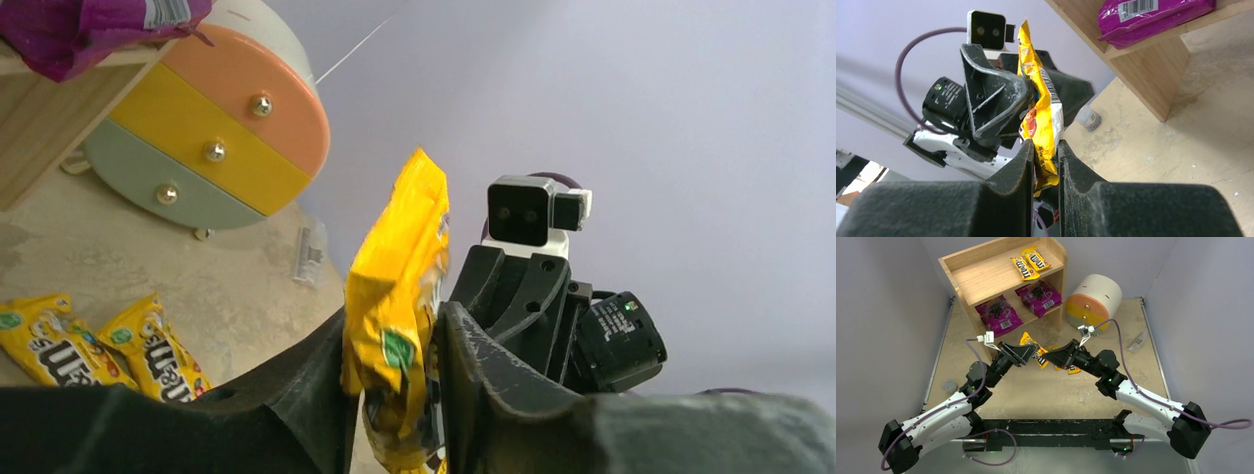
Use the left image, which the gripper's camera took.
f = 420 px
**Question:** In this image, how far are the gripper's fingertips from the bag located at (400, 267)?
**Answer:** About 2.0 inches straight-line.

